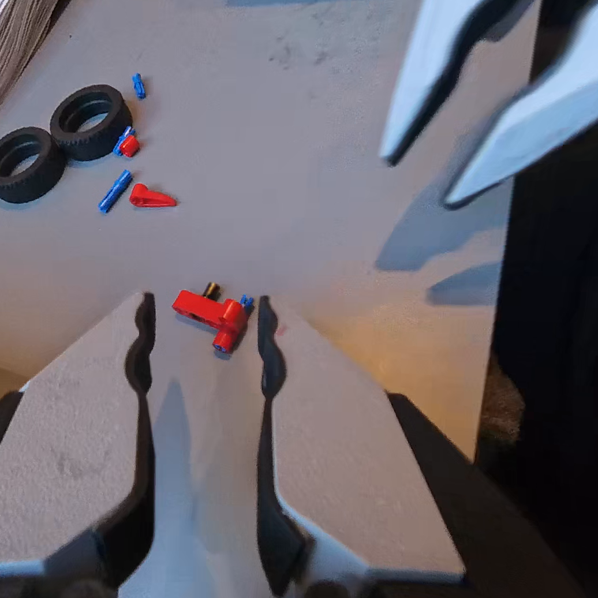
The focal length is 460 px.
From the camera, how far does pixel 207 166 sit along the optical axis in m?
0.227

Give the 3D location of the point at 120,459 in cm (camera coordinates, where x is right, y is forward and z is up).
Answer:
(-3.0, 7.2, -2.7)

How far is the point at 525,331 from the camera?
0.962 feet

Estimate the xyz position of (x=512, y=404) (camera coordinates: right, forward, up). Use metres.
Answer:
(0.115, 0.289, -0.063)

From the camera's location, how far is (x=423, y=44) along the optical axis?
0.495 feet

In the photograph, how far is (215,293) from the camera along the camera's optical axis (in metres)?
0.187

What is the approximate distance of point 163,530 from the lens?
0.475 ft

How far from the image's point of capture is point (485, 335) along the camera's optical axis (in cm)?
17.1

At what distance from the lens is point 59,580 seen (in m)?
0.055

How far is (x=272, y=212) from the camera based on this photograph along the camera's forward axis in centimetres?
20.8

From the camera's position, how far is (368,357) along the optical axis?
170 mm
